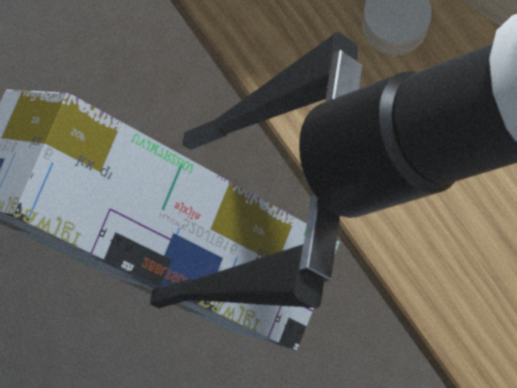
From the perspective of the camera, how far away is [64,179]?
711mm

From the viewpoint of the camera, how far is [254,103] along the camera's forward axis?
29.57 inches

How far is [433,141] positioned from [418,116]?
0.013 meters

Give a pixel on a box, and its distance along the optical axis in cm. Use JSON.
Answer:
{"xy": [136, 208], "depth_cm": 73.7}

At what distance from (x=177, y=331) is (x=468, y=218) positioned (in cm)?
78.9

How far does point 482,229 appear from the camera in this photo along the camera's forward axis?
90.4 cm

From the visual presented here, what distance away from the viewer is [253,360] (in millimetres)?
1639

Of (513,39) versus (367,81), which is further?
(367,81)

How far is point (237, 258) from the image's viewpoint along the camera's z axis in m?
0.777

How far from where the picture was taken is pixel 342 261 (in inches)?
65.83

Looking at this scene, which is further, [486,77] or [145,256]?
[145,256]

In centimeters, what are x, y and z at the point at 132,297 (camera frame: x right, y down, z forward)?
(-14.6, 12.0, 165.9)

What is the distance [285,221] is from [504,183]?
0.187 m

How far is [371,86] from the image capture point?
65.0 centimetres

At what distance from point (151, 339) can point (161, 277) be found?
2.976 ft

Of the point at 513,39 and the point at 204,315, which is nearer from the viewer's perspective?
the point at 513,39

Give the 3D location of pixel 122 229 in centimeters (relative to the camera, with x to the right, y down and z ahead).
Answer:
(-7.0, 1.8, 73.3)

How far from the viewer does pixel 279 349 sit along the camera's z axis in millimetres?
1643
